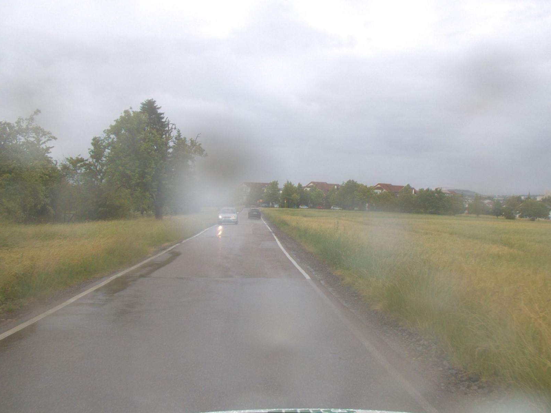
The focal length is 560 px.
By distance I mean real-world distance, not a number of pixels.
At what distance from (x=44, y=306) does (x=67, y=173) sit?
49.0 meters

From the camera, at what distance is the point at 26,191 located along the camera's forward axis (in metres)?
15.7

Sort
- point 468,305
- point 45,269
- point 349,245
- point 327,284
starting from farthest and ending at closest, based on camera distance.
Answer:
point 349,245, point 327,284, point 45,269, point 468,305

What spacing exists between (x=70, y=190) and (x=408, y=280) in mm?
48608

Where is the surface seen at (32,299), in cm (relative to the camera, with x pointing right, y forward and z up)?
(-399, 920, -146)

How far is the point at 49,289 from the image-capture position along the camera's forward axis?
10.1m

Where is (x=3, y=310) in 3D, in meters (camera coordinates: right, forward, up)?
(-4.00, 8.24, -1.46)

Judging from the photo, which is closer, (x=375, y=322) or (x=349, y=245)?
(x=375, y=322)

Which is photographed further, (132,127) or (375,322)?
(132,127)

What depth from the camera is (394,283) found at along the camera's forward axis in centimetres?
863

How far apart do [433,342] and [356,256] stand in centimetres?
542

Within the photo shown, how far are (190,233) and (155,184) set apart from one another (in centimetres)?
1344

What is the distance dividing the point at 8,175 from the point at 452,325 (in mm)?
12836

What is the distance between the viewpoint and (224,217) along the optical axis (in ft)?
166

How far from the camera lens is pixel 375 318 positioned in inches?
328

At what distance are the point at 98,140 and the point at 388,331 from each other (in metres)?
43.7

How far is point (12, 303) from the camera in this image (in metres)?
8.84

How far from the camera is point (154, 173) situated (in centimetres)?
4334

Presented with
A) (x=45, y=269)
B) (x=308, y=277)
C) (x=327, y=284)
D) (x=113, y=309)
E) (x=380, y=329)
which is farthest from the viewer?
(x=308, y=277)

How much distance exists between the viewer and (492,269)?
1068 centimetres

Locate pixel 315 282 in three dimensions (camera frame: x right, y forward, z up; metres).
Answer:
(0.87, 11.97, -1.56)

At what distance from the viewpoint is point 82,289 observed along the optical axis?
10782mm

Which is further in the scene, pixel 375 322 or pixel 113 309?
pixel 113 309
